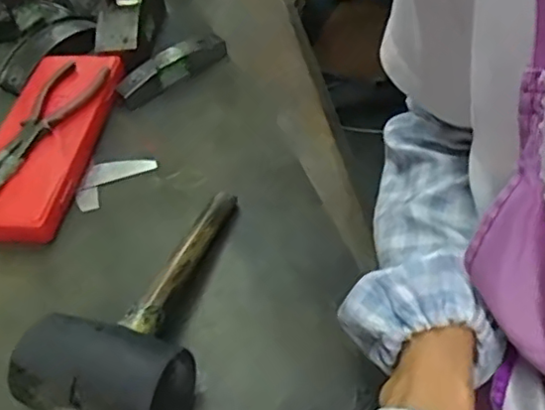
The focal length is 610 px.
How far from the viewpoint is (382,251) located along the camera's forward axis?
0.380 meters

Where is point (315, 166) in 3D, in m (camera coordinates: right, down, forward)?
(0.043, -0.039, 0.609)

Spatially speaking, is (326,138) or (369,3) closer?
(326,138)

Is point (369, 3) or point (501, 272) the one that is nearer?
point (501, 272)

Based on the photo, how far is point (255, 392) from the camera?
17.72 inches

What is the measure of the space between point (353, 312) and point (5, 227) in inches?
13.86

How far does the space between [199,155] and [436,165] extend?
300 mm

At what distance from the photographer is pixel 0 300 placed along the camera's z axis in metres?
0.543

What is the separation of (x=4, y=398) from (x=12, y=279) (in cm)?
12.3

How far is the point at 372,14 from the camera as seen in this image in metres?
1.797

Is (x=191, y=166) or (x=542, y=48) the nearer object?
(x=542, y=48)

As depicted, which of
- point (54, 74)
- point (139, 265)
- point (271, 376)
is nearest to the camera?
point (271, 376)

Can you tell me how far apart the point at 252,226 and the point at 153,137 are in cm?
17.6

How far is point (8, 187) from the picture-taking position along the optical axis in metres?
0.569

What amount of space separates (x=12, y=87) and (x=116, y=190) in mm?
225

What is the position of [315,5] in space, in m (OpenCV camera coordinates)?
(0.099, -0.459, 1.396)

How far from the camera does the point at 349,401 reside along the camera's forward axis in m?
0.436

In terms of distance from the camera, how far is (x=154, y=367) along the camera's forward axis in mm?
393

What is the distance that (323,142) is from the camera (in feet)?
2.102

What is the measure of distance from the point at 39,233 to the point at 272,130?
0.257 meters

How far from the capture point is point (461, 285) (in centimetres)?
31.9

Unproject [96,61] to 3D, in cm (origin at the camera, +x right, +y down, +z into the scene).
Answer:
(-20.1, -16.4, 69.3)

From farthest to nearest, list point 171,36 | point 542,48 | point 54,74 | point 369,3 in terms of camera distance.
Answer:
point 369,3 > point 171,36 > point 54,74 > point 542,48
